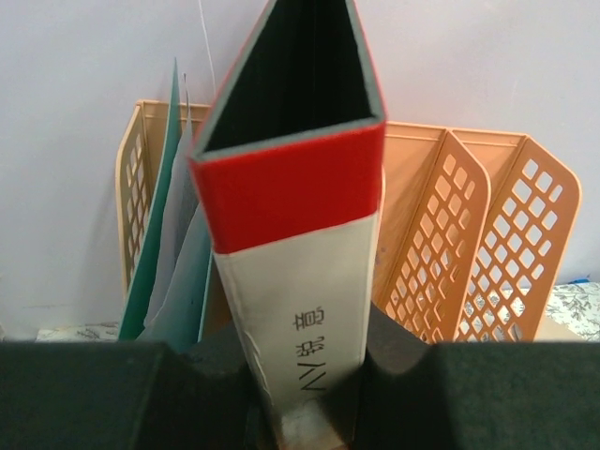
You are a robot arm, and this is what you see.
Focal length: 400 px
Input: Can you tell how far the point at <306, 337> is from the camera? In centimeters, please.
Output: 6.9 cm
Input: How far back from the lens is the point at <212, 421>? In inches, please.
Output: 2.0 in
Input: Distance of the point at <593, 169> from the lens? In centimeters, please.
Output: 46.4 cm
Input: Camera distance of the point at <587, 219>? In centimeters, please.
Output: 52.8 cm
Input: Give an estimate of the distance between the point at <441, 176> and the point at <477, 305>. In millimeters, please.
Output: 163 mm
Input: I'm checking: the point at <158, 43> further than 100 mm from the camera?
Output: yes
